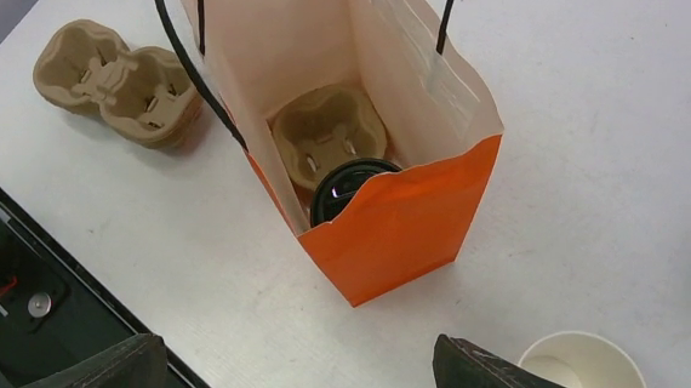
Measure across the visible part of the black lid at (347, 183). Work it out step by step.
Real span ≈ 6.8 cm
Endpoints: (310, 211), (379, 160)
Apparent span = sqrt((379 - 310)^2 + (211 - 160)^2) = 86 px
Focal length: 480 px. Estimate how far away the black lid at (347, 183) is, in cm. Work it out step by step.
Depth = focal length * real span / apparent span = 480 * 6.8 / 86 = 38.0 cm
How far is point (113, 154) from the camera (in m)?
0.584
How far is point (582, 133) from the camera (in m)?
0.473
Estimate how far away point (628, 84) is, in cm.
47.5
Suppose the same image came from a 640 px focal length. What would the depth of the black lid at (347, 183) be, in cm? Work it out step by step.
Depth = focal length * real span / apparent span = 640 * 6.8 / 86 = 50.6 cm
